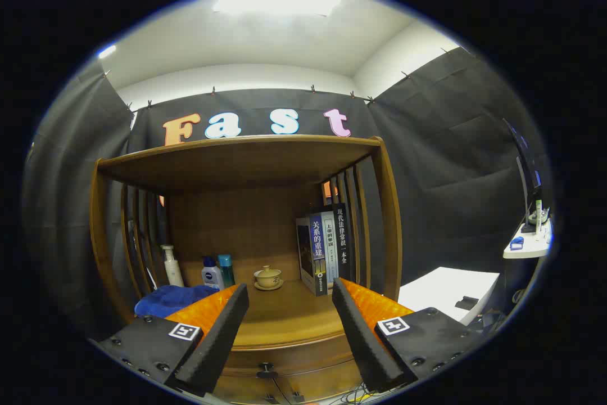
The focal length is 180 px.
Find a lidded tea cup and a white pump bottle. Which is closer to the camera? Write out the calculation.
Lidded tea cup: at (267, 277), depth ≈ 46.3 cm
White pump bottle: at (171, 265), depth ≈ 41.7 cm
Comparison: 41.7 < 46.3
Answer: white pump bottle
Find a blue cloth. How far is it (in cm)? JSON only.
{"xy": [170, 298], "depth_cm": 29.5}
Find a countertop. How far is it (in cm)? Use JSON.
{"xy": [288, 323], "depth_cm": 29.5}
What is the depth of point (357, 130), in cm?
114.0
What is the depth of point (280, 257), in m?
0.57
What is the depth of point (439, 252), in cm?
78.5
